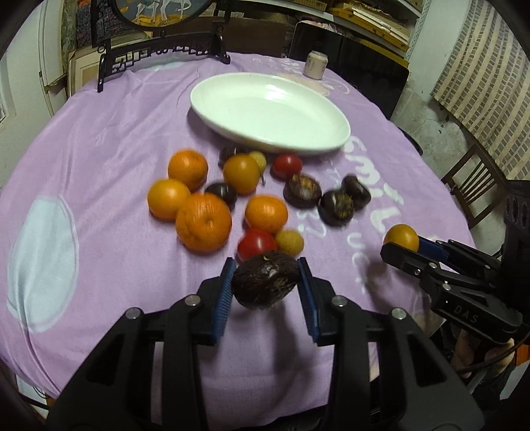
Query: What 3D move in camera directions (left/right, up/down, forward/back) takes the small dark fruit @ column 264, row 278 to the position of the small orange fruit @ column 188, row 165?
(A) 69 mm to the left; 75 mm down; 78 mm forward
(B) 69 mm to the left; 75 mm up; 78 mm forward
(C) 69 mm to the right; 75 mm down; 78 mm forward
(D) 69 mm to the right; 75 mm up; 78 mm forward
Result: B
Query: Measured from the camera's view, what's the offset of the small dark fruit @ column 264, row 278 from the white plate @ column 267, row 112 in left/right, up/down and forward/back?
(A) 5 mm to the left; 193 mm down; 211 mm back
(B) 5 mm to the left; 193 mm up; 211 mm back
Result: A
